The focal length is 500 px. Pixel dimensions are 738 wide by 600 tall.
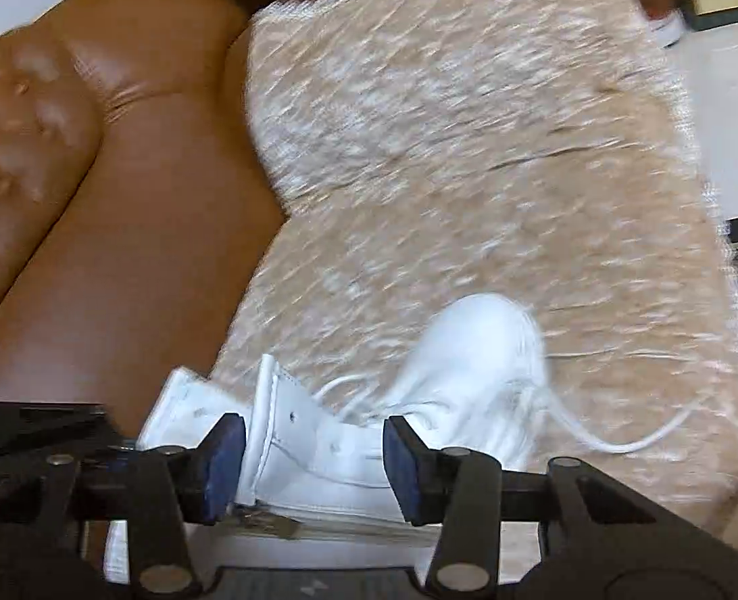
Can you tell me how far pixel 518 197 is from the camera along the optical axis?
1.562ft

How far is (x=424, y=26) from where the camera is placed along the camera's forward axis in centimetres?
56.7

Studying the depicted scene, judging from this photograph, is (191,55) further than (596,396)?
Yes

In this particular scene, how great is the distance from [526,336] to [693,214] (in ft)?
0.741

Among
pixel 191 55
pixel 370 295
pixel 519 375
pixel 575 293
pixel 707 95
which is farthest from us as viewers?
pixel 707 95

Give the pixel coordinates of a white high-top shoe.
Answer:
(474, 366)

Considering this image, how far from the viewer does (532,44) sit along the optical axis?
0.511 m

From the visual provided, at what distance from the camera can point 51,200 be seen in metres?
0.551

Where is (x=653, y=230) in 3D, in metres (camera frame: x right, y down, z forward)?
(0.240, -0.060, 0.375)

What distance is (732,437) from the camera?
252 mm

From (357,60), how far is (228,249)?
0.306 metres

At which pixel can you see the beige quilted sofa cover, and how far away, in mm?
(481, 183), 521 mm

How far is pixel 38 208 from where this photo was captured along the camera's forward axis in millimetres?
536

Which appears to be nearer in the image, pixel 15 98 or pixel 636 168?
pixel 636 168

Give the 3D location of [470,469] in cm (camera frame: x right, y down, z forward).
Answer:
(2.0, 3.2, 9.3)

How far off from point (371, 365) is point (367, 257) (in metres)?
0.146

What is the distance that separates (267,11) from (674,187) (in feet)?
2.063

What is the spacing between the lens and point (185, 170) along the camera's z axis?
65.9cm

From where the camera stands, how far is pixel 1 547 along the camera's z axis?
4.8 cm
